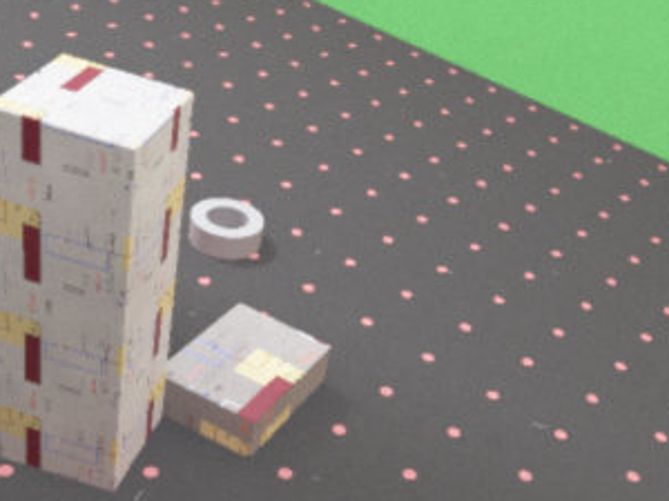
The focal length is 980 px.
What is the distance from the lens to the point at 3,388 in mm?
496

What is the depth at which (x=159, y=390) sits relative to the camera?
1.799ft

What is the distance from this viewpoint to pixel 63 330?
0.467m

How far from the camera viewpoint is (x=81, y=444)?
50.2 cm

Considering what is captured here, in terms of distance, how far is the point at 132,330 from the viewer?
470 mm

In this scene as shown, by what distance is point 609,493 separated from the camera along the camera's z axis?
57.9cm

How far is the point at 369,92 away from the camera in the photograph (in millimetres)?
1025

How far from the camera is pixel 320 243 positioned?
0.761 meters

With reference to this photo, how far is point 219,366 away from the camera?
1.875 feet
